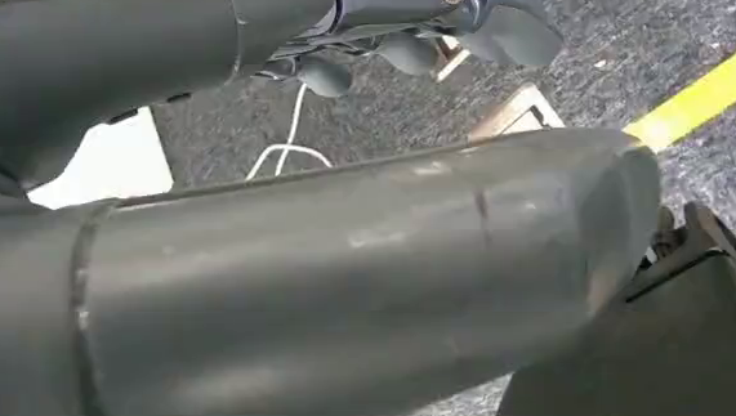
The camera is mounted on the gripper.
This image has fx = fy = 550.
Operator: how far away is the spot at pixel column 277, row 113 from the camera in this shot
Use cm. Round it. Just the number.
Robot: 97
Operator: Is it more than 70 cm from the camera to the spot at pixel column 695, row 112? Reply YES or NO.
Robot: NO
Operator: How much distance lies between the spot at pixel column 639, row 126 and the spot at pixel column 277, row 113, point to point in cm? Round it. Just the number.
Robot: 59
